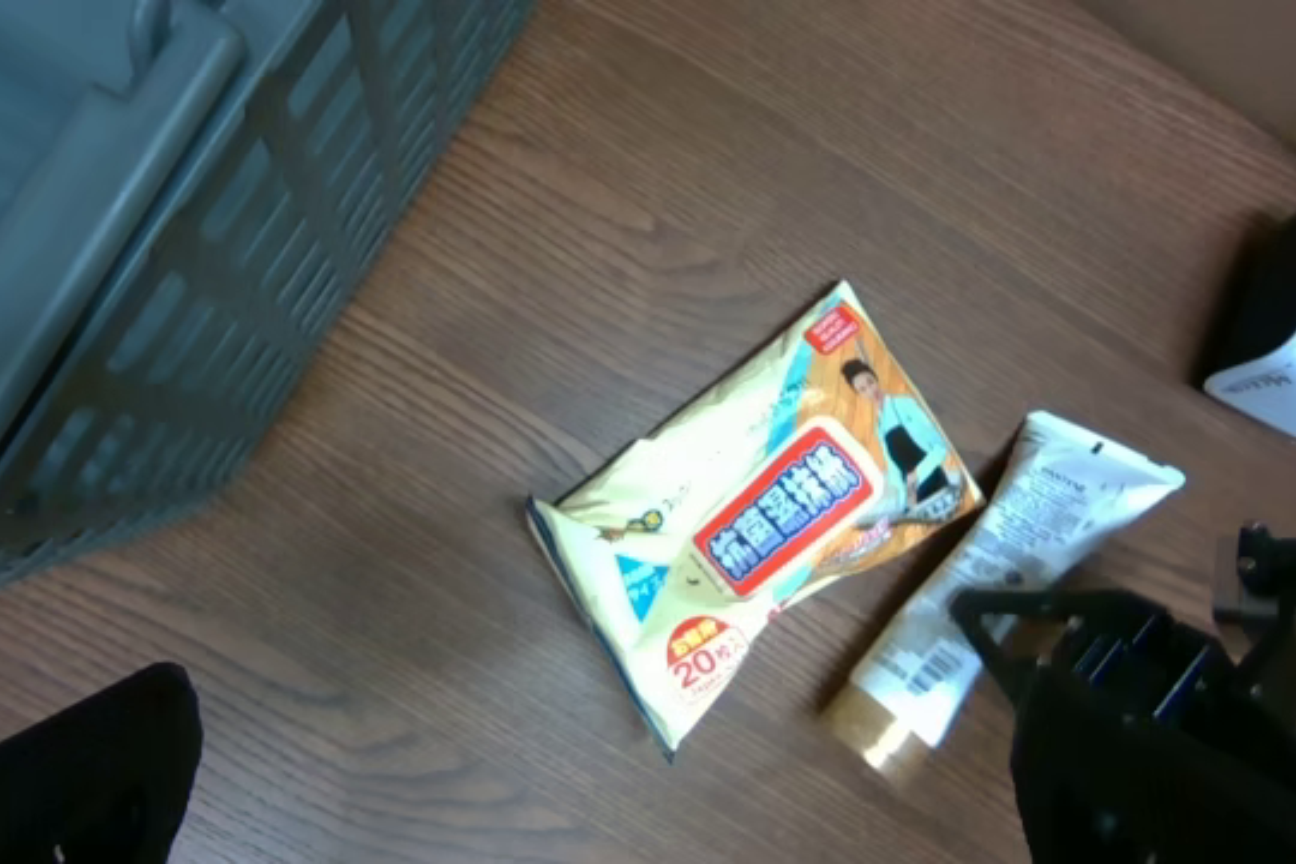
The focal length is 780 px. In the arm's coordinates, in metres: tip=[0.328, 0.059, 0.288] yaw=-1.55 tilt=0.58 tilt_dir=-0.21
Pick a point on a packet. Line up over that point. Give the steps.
Packet: at (795, 478)
Going straight down, the gripper lands at: (502, 563)
Offset right in the picture ≈ 0.136 m
Offset up in the picture ≈ 0.041 m
Picture right, in the arm's axes = (cos(yaw), sin(yaw)) = (cos(-1.55), sin(-1.55)) = (0.021, -1.000)
Picture up, in the arm's axes = (-sin(yaw), cos(yaw)) = (1.000, 0.021)
Move = offset right × picture right + offset up × picture up = 0.136 × (0.021, -1.000) + 0.041 × (1.000, 0.021) = (0.044, -0.135) m
Goal = tip + move = (0.328, 0.059) + (0.044, -0.135) = (0.372, -0.076) m
Distance to move = √(0.044² + (-0.135)²) = 0.142 m
Lined up to begin with (within 0.02 m)? 0.142 ≥ 0.02, so no
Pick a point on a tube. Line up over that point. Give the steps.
Tube: at (1078, 488)
Going straight down, the gripper lands at: (502, 563)
Offset right in the picture ≈ 0.275 m
Offset up in the picture ≈ 0.037 m
Picture right, in the arm's axes = (cos(yaw), sin(yaw)) = (cos(-1.55), sin(-1.55)) = (0.021, -1.000)
Picture up, in the arm's axes = (-sin(yaw), cos(yaw)) = (1.000, 0.021)
Move = offset right × picture right + offset up × picture up = 0.275 × (0.021, -1.000) + 0.037 × (1.000, 0.021) = (0.043, -0.274) m
Goal = tip + move = (0.328, 0.059) + (0.043, -0.274) = (0.371, -0.215) m
Distance to move = √(0.043² + (-0.274)²) = 0.277 m
Lined up to begin with (within 0.02 m)? 0.277 ≥ 0.02, so no
